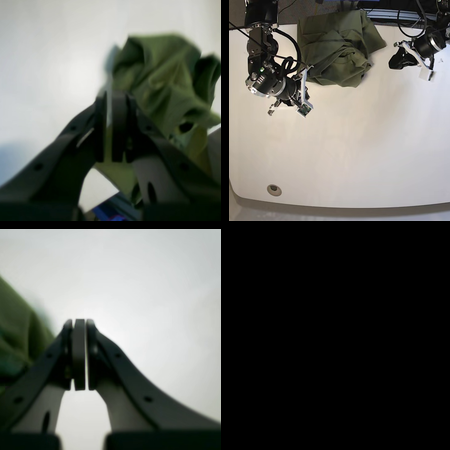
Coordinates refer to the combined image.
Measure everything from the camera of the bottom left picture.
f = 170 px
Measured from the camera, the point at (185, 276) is 0.260 metres away.
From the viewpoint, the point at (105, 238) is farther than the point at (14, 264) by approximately 0.030 metres.
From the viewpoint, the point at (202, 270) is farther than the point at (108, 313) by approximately 0.038 metres.
